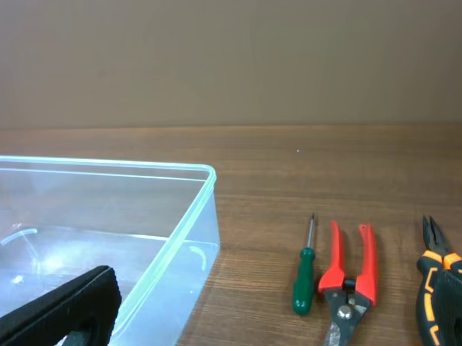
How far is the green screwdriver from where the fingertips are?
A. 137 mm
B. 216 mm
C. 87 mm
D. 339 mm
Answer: B
